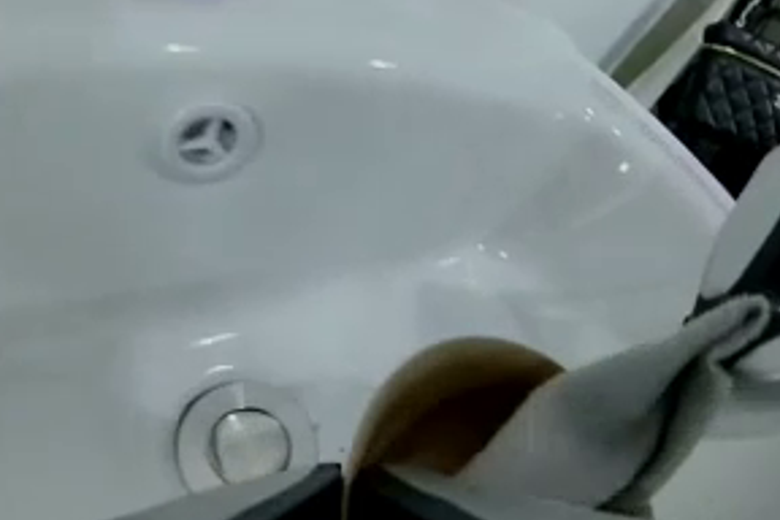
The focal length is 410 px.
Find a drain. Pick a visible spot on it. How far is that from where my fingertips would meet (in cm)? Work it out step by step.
Where the fingertips would meet: at (376, 459), depth ≈ 11.0 cm
Drain: at (239, 431), depth ≈ 16.3 cm
Forward = object depth - fingertip depth = 16.3 - 11.0 = 5.3 cm
Right of the fingertips ≈ -5.4 cm
Down from the fingertips ≈ 1.5 cm
Straight-line distance = √(forward² + right² + down²) = √(5.3² + (-5.4)² + 1.5²) = 7.7 cm
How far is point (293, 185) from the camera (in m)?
0.153
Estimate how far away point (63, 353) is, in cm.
14.0
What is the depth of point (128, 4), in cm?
10.4
